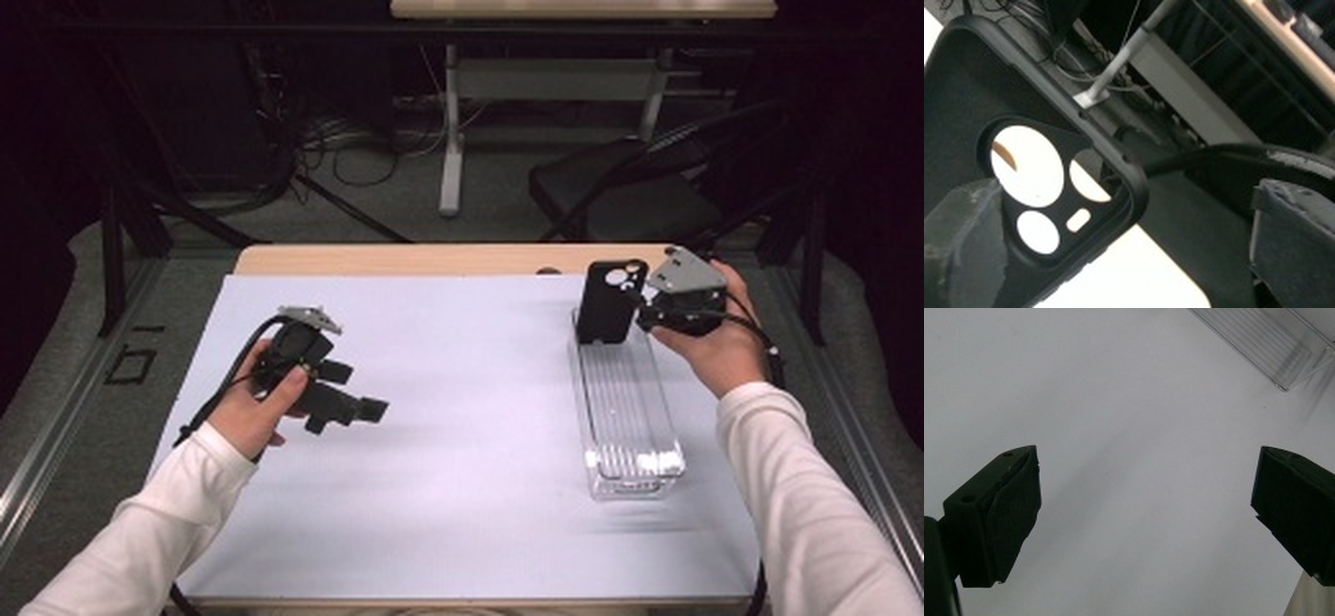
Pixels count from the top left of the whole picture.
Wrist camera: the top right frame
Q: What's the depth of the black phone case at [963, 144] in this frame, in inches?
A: 5.2 inches.
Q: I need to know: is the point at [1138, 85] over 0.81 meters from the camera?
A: Yes.
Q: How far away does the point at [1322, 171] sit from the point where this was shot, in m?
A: About 0.523 meters.
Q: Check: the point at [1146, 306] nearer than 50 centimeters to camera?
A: Yes.
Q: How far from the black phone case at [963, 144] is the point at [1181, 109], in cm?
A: Approximately 155.9 centimeters.
